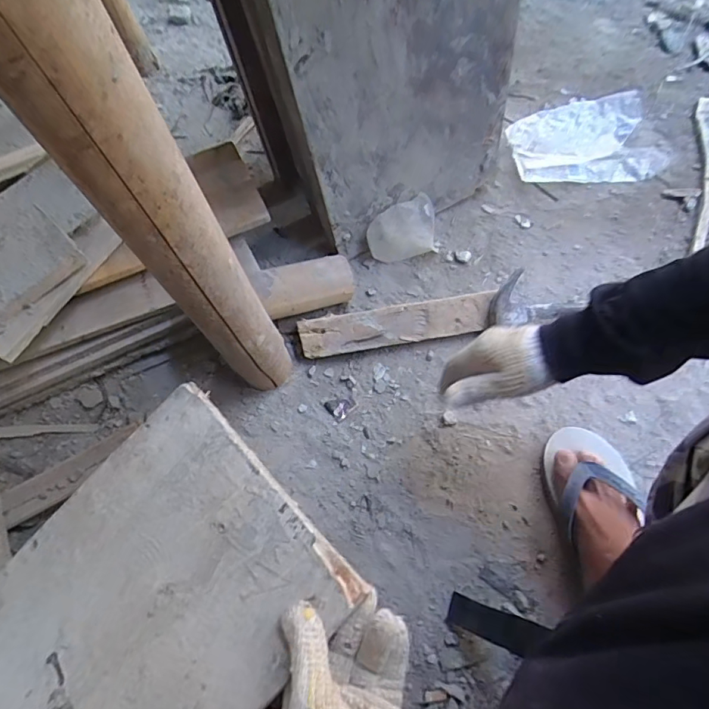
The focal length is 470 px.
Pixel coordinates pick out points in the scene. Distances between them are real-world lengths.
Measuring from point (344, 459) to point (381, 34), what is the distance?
508 millimetres

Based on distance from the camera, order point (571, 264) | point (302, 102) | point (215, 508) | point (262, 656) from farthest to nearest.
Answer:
1. point (571, 264)
2. point (302, 102)
3. point (215, 508)
4. point (262, 656)

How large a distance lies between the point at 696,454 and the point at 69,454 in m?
0.710

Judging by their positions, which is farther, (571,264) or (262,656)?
(571,264)

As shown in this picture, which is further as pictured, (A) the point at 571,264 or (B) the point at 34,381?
(A) the point at 571,264

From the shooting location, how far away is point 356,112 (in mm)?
574

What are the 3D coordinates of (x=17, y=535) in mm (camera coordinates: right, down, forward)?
(-436, 235, 608)

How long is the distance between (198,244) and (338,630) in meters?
0.313

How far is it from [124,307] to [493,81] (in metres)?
0.585

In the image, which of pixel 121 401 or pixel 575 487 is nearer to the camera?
pixel 575 487

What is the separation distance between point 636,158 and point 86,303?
0.883 m

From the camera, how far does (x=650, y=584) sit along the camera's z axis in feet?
0.744

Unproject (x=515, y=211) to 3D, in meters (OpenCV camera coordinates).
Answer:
(0.267, -0.238, 0.780)

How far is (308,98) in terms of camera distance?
53.5cm

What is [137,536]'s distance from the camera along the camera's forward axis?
0.393 m

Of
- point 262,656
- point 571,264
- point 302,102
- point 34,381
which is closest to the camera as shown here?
point 262,656

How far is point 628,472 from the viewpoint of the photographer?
23.88 inches

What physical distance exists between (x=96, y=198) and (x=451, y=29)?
1.512 ft

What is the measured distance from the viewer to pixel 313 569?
1.138ft

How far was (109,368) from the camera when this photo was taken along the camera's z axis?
2.248ft

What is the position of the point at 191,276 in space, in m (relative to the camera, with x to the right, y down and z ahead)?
(-0.140, -0.068, 0.406)

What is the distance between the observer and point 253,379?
638 millimetres

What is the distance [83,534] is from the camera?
1.339 feet
